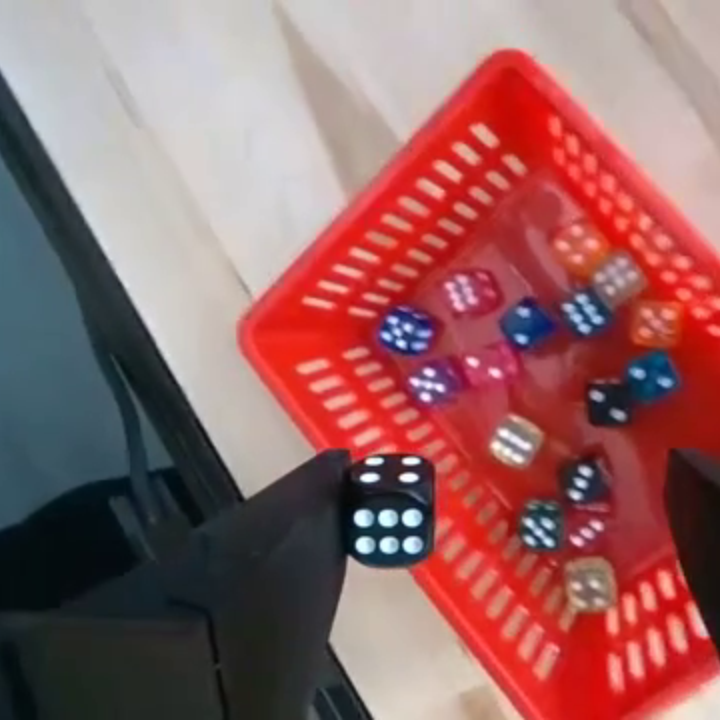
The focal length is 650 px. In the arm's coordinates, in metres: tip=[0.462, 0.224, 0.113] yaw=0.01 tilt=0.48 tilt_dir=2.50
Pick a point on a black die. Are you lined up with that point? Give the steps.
Black die: at (389, 523)
Spot straight below the gripper: (614, 396)
Offset right in the picture ≈ -0.014 m
Offset up in the picture ≈ -0.005 m
Picture right, in the arm's axes = (cos(yaw), sin(yaw)) = (cos(0.01), sin(0.01)) = (1.000, 0.010)
Picture up, in the arm's axes = (-sin(yaw), cos(yaw)) = (-0.010, 1.000)
Move = offset right × picture right + offset up × picture up = -0.014 × (1.000, 0.010) + (-0.005) × (-0.010, 1.000) = (-0.014, -0.005) m
Goal = tip + move = (0.462, 0.224) + (-0.014, -0.005) = (0.448, 0.219) m
Distance to move = √((-0.014)² + (-0.005)²) = 0.015 m
Lined up (within 0.02 m)? 0.015 < 0.02, so yes
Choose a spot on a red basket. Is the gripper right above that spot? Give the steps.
Red basket: at (509, 171)
Spot straight below the gripper: (614, 396)
Offset right in the picture ≈ -0.033 m
Offset up in the picture ≈ 0.070 m
Picture right, in the arm's axes = (cos(yaw), sin(yaw)) = (cos(0.01), sin(0.01)) = (1.000, 0.010)
Picture up, in the arm's axes = (-sin(yaw), cos(yaw)) = (-0.010, 1.000)
Move = offset right × picture right + offset up × picture up = -0.033 × (1.000, 0.010) + 0.070 × (-0.010, 1.000) = (-0.034, 0.070) m
Goal = tip + move = (0.462, 0.224) + (-0.034, 0.070) = (0.428, 0.294) m
Distance to move = √((-0.034)² + 0.070²) = 0.078 m
Lined up (within 0.02 m)? 0.078 ≥ 0.02, so no
